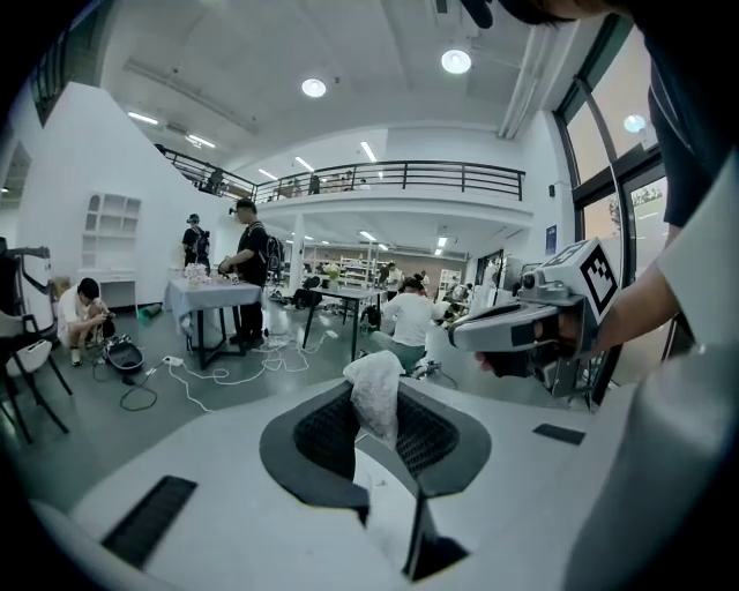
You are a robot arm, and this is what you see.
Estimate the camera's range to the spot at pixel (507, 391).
1.67 m

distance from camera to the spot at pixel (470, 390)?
1.74 m

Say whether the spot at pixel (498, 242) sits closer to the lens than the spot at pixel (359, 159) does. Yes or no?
yes

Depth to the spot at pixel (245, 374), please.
1.54 m

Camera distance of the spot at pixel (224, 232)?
5.44 m

